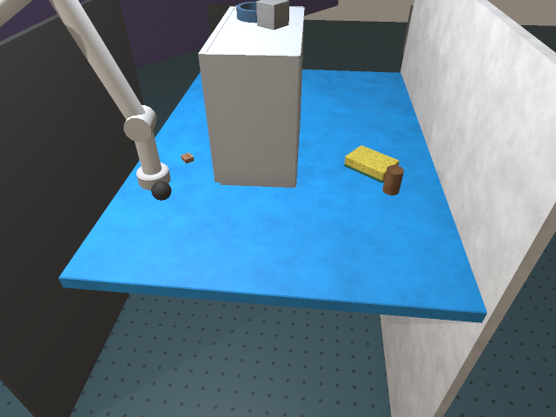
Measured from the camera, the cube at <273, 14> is 831 mm away.
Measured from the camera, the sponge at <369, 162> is 939 mm away.
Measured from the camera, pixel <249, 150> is 858 mm away.
